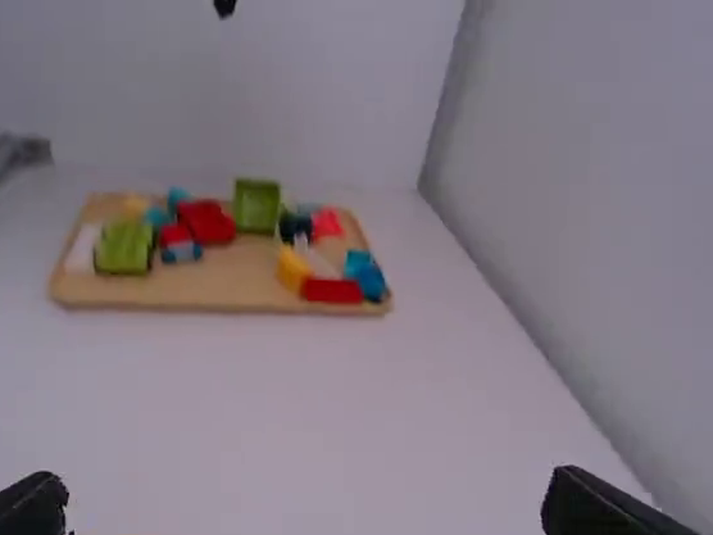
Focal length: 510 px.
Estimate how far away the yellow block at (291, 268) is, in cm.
59.0
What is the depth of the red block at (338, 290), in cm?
56.9
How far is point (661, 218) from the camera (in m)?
0.444
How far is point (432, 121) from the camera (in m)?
0.862
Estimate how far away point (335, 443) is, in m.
0.414
